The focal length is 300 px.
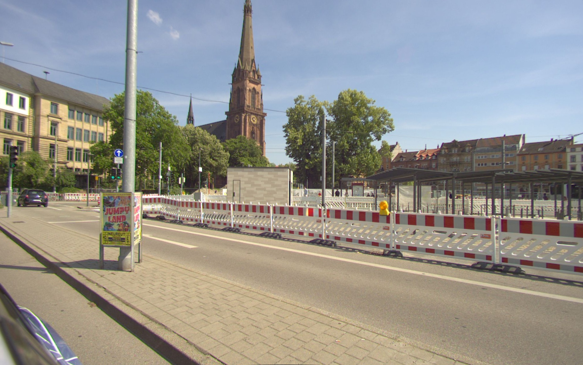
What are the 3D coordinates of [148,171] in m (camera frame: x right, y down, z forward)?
(-26.22, -1.93, 57.25)

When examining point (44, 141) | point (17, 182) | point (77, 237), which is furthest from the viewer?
point (44, 141)

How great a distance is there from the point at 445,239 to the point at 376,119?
50121 mm

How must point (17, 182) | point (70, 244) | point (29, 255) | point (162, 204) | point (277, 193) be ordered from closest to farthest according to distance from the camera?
1. point (29, 255)
2. point (70, 244)
3. point (162, 204)
4. point (277, 193)
5. point (17, 182)

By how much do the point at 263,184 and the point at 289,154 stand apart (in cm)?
4129

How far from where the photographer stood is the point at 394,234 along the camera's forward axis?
41.3 feet

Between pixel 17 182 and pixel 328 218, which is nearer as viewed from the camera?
pixel 328 218

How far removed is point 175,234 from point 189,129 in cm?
6223

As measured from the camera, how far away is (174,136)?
5981 centimetres

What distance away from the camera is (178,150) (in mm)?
62975

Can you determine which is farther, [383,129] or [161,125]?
[161,125]

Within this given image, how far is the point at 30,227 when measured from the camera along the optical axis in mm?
10822

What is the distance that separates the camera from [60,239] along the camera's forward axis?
8.14m

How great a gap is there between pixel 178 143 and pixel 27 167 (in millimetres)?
24718

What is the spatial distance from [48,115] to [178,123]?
24.9 m

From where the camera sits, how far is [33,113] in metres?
59.0

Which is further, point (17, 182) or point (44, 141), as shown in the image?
point (44, 141)

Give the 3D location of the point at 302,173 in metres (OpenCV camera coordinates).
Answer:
(2.94, -1.41, 58.14)

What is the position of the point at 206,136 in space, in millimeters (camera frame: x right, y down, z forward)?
(-18442, -10135, 69735)

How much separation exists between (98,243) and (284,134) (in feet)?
180

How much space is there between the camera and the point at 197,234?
10.8 meters

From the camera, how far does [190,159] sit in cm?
7057

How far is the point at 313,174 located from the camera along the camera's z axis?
64.0m
